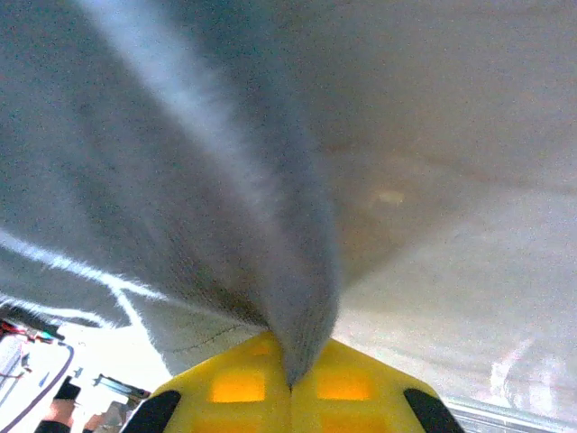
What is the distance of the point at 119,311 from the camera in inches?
5.49

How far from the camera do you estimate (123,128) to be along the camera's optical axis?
0.206ft

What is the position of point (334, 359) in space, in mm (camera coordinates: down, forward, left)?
(30, 74, -11)

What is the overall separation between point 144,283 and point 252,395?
5.8cm

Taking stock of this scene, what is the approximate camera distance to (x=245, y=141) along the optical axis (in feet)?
0.183

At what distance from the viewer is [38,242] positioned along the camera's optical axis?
10.9 cm

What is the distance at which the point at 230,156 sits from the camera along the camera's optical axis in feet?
0.194

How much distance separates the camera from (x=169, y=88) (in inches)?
2.07

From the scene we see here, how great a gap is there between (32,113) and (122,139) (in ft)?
0.063

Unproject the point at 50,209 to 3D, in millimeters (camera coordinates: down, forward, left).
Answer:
(-2, 94, 63)

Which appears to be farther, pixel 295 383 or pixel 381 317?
pixel 381 317

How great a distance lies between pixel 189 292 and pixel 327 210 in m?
0.059

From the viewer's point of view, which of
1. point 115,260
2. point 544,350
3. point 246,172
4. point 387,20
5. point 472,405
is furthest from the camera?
point 472,405

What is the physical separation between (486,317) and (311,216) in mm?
46

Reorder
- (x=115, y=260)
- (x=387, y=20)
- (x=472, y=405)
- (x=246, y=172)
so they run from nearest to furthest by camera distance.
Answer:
(x=387, y=20) < (x=246, y=172) < (x=115, y=260) < (x=472, y=405)

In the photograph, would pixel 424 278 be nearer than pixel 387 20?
No

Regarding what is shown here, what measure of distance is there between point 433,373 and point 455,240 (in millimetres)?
82

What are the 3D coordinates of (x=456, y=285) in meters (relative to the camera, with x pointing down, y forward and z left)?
(0.014, 0.070, -0.034)

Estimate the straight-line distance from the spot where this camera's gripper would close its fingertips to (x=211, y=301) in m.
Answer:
0.027

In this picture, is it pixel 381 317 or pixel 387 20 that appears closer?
pixel 387 20

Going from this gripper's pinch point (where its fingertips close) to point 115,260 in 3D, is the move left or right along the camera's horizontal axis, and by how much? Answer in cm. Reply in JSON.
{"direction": "left", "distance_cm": 5.1}

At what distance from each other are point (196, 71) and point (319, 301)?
2.21 inches

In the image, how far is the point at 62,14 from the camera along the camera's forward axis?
0.048 m

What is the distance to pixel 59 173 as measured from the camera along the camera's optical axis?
0.081m

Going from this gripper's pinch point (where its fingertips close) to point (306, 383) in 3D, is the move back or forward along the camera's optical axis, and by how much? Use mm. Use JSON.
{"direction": "back", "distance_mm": 28}

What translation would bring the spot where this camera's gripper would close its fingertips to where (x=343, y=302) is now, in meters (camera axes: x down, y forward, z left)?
(-0.013, 0.001, -0.014)

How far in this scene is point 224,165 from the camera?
61 millimetres
